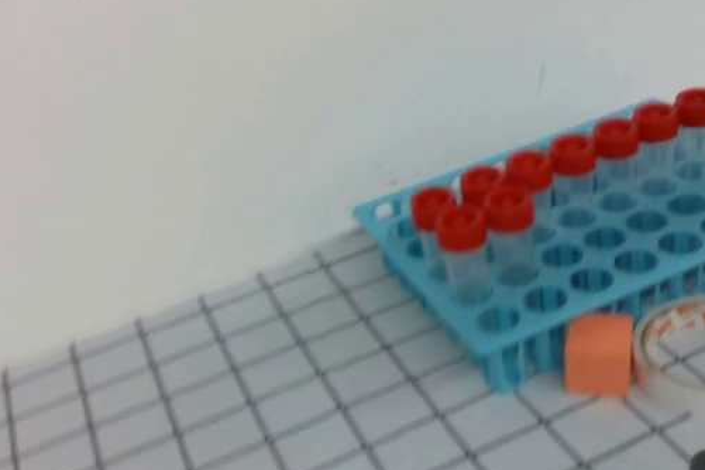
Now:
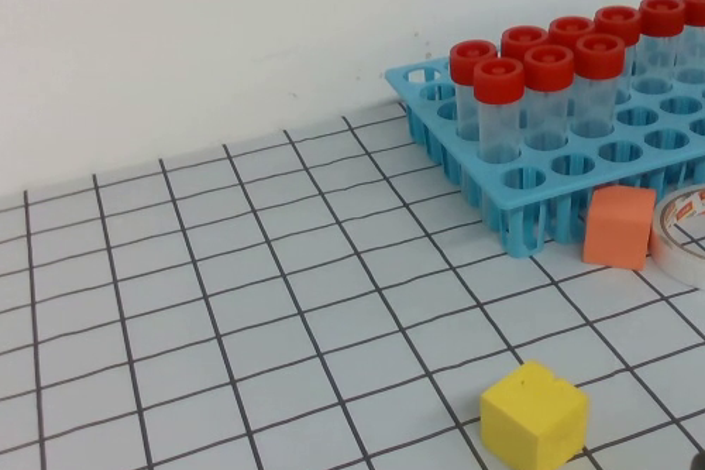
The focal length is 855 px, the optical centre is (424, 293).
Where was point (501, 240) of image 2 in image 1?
[485, 376]
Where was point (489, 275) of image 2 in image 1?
[477, 419]
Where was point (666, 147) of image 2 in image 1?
[637, 270]
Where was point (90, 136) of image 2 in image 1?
[65, 309]
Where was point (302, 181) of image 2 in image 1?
[280, 331]
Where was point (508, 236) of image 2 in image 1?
[491, 373]
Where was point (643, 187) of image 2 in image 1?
[619, 311]
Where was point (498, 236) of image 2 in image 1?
[482, 371]
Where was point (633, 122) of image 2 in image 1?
[602, 243]
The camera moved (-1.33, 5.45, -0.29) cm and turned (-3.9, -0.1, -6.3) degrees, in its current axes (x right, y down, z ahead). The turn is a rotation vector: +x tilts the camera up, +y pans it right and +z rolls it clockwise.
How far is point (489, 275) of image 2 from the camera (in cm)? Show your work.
In image 1: (477, 419)
Lens distortion: small
With the camera's turn undone = (477, 419) rotated by (3.9, 0.1, 6.3) degrees = (467, 365)
Parallax in y = 365 - 275 = 90 px
Pixels from centre = 365 - 293 = 72 px
Depth = (focal length · move down - pixels from centre · move ahead) / parallax = (855 · 5.45 - 72 · (-0.29)) / 90 = (4659.75 - (-20.88)) / 90 = 4680.63 / 90 = 52.0 cm
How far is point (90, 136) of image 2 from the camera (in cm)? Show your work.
In image 1: (65, 309)
Lens distortion: small
With the camera's turn undone = (65, 309) rotated by (3.9, 0.1, 6.3) degrees = (69, 211)
Parallax in y = 211 - 136 = 75 px
Pixels from centre = 211 - 293 = -82 px
Depth = (focal length · move down - pixels from centre · move ahead) / parallax = (855 · 5.45 - (-82) · (-0.29)) / 75 = (4659.75 - 23.78) / 75 = 4635.97 / 75 = 61.8 cm
